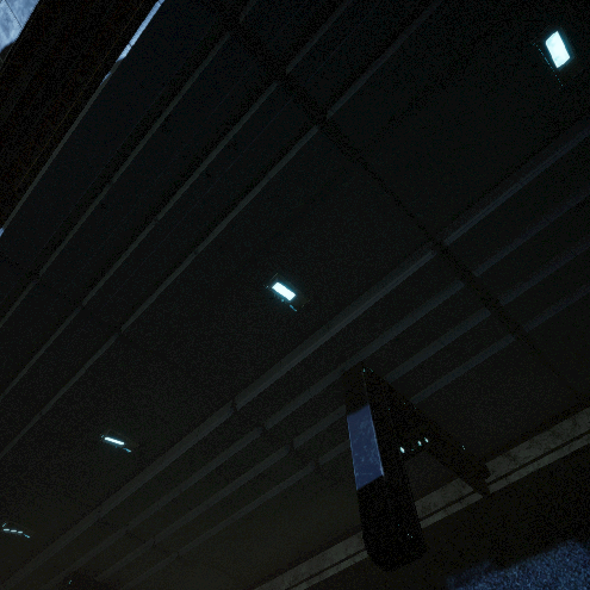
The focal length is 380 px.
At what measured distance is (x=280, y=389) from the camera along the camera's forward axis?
893 centimetres

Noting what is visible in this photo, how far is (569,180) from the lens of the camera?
635cm

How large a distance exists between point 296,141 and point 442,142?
8.18ft

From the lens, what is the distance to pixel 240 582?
1381cm

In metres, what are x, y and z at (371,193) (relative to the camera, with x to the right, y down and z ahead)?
(1.38, -1.85, 6.74)

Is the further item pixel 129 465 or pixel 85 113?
pixel 129 465

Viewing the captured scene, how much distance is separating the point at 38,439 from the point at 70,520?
3.78 metres

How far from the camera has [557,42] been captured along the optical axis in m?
5.32

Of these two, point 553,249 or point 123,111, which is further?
point 553,249

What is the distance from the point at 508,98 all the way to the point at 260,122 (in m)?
4.03

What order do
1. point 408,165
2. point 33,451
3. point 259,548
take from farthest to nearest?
point 259,548, point 33,451, point 408,165

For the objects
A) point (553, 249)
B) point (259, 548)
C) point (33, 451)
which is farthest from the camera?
point (259, 548)

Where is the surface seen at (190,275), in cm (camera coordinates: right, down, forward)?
(-203, -40, 743)

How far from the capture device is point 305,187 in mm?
6483

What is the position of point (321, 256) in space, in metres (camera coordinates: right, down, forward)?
(0.52, -0.78, 7.41)

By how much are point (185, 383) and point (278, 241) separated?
425 cm

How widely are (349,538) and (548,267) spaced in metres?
9.67

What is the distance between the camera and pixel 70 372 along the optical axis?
28.9 ft

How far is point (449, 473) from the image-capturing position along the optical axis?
35.3 ft

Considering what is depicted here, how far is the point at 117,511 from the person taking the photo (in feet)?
37.5

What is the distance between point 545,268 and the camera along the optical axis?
289 inches

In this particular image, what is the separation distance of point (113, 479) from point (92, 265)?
681 cm
